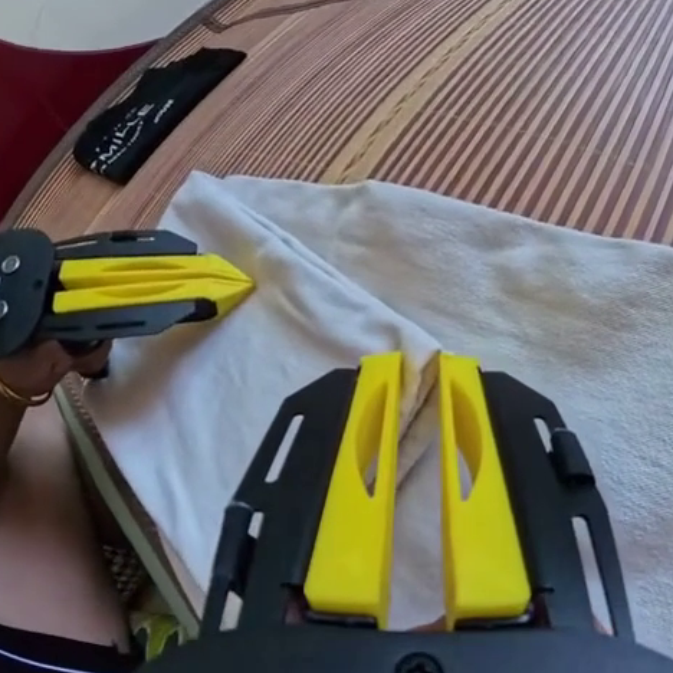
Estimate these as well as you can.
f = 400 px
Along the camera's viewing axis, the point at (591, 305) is 19.3cm out.
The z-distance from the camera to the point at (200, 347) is 34.1cm.
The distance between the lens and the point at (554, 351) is 19.7cm.
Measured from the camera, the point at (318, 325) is 28.4cm away.
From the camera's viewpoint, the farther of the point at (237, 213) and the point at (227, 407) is the point at (237, 213).
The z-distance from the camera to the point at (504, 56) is 35.2cm.
